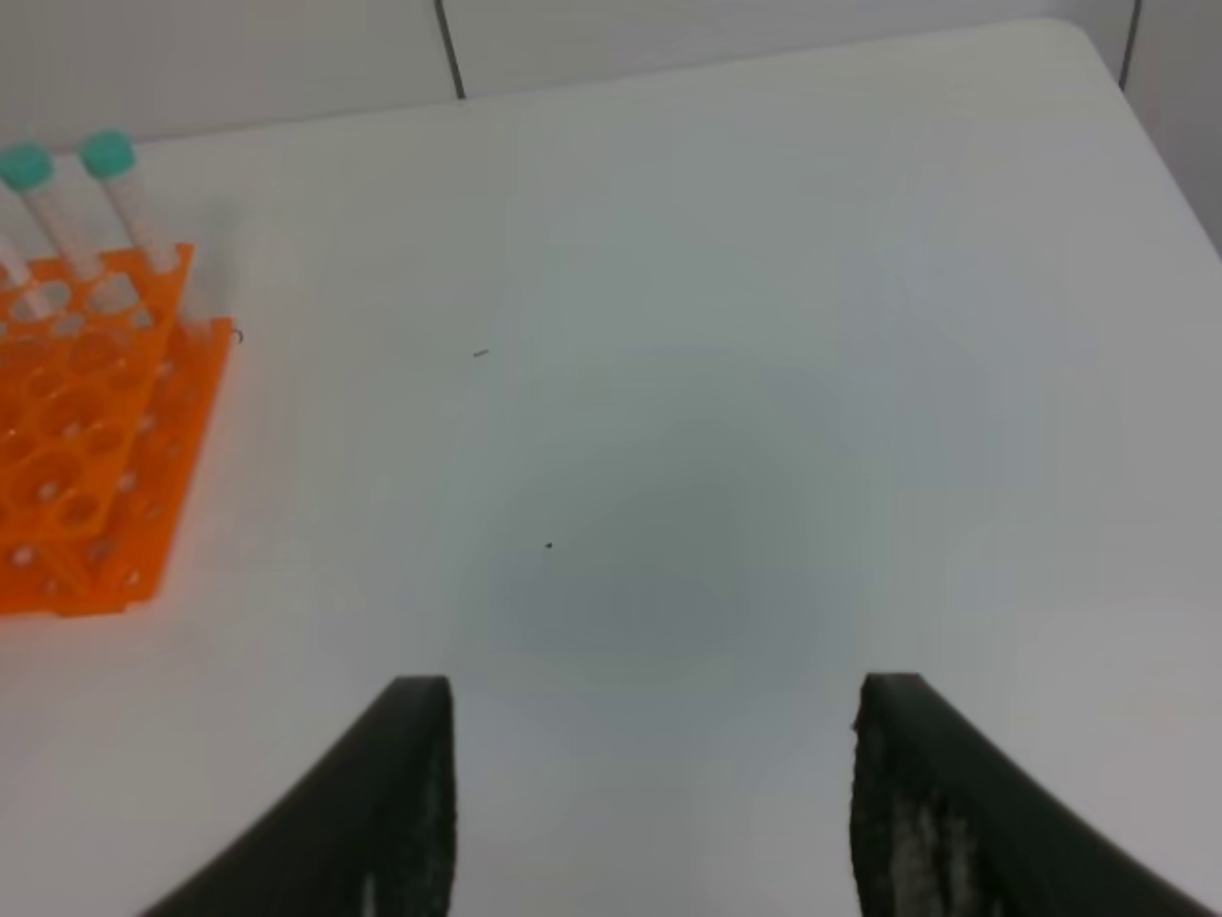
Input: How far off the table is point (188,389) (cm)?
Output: Its height is 1.6 cm.
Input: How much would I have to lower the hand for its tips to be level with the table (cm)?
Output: The drop is 25.8 cm.
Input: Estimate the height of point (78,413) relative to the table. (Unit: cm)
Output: Its height is 4.7 cm.
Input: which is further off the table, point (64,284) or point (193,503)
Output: Point (64,284) is higher.
